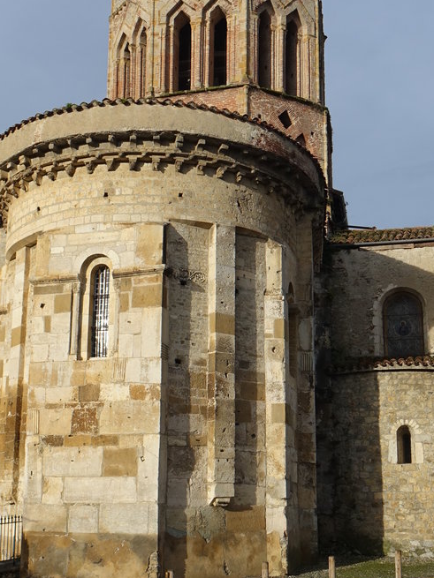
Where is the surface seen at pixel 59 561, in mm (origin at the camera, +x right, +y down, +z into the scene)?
(-2660, 4620, 13396)

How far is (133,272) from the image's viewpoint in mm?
14383

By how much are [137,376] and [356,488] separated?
7.62 m

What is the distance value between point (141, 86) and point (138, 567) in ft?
58.4

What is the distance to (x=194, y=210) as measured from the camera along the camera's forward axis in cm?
1497

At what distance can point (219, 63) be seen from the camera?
88.9ft

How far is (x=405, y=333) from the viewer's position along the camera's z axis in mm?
22843

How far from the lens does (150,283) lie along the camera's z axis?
14270mm

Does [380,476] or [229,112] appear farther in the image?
[380,476]

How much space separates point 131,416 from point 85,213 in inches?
155

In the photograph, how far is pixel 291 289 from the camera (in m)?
17.0

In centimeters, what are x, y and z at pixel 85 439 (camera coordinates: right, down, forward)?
(-227, 261, 1377)

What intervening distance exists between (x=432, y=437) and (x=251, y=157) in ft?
25.9

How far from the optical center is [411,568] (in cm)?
1628

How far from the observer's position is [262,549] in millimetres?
14316

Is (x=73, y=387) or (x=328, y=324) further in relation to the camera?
(x=328, y=324)

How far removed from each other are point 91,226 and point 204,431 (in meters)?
4.28

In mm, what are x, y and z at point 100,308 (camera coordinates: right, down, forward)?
(-2132, 355, 14703)

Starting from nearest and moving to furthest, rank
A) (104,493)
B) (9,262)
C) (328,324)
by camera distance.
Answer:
(104,493) < (9,262) < (328,324)

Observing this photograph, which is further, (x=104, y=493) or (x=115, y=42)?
(x=115, y=42)

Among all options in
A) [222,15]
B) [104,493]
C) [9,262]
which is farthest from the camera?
[222,15]

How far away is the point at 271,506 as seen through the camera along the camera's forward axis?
14570 millimetres

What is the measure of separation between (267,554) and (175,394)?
3.37m
